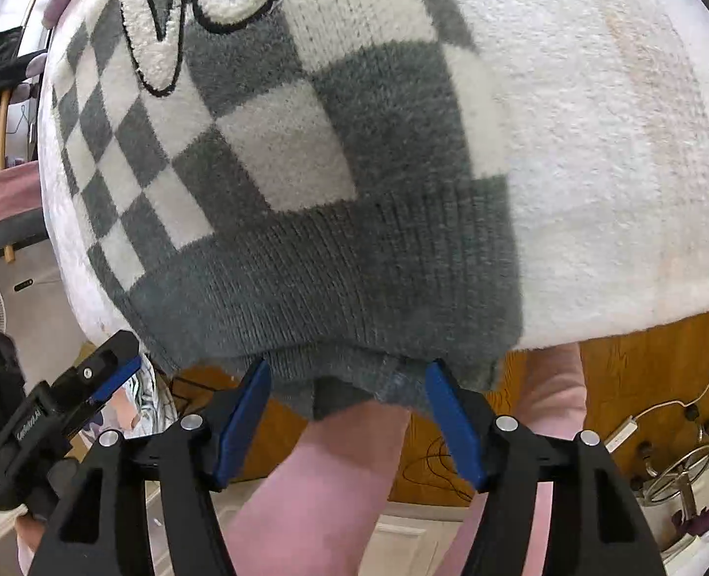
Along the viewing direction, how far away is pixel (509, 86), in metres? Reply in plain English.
From the lens, pixel (509, 86) is about 0.102 metres away.
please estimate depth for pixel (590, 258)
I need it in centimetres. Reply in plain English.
From where the picture was taken, pixel (590, 258) is about 12.4 centimetres away.
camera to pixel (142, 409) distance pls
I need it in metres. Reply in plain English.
Along the camera's viewing axis, pixel (142, 409) is 0.718 metres out.
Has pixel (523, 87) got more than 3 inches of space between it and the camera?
Yes
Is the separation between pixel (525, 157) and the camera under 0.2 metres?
Yes
